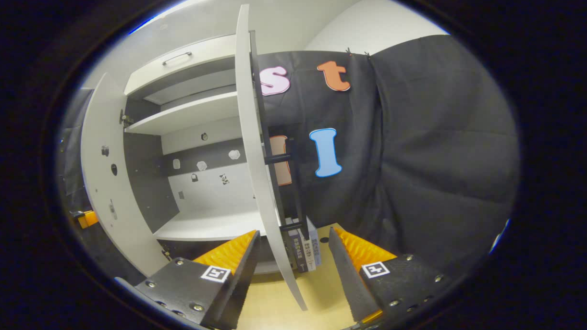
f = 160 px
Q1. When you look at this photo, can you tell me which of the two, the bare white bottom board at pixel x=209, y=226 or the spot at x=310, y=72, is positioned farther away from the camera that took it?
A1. spot at x=310, y=72

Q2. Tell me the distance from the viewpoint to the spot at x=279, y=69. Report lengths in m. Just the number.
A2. 0.881

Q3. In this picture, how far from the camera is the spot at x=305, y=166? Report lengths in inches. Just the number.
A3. 39.4

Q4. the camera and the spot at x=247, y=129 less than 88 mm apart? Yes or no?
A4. no

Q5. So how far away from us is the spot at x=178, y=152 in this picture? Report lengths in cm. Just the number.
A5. 60.9

